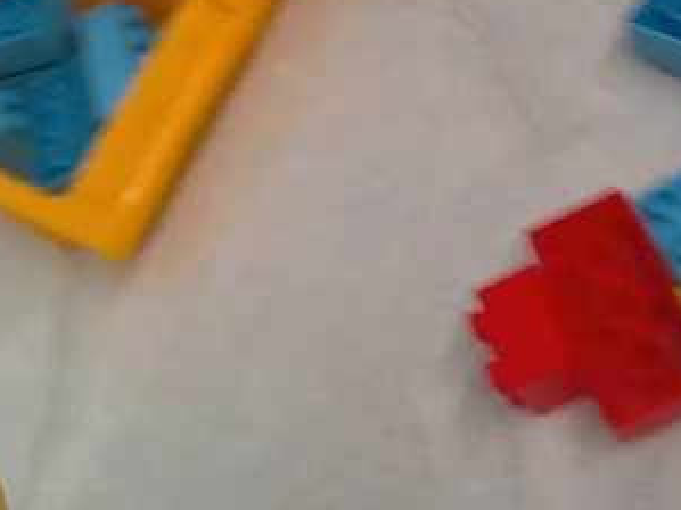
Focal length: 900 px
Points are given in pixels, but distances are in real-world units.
the spot at (326, 385) to the spot at (146, 360) straight line:
77 mm.
depth of the spot at (490, 33):
329 mm.
camera-to-spot at (117, 379) distance:
344 mm.
the spot at (454, 201) / the spot at (370, 210) distance:
32 mm.
